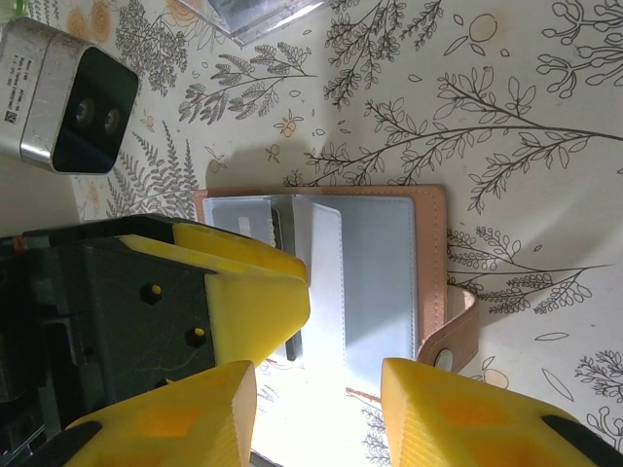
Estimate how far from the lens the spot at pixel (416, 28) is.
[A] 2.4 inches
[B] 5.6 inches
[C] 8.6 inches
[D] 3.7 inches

[B] 5.6 inches

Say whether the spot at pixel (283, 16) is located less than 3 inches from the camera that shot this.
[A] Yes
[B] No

[B] No

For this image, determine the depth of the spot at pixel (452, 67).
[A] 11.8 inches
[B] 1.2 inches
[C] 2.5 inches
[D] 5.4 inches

[D] 5.4 inches

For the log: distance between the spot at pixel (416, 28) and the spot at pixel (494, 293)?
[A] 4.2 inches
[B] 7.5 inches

[A] 4.2 inches

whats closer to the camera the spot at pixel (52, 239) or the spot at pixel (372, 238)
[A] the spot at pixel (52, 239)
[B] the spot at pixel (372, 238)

[A] the spot at pixel (52, 239)

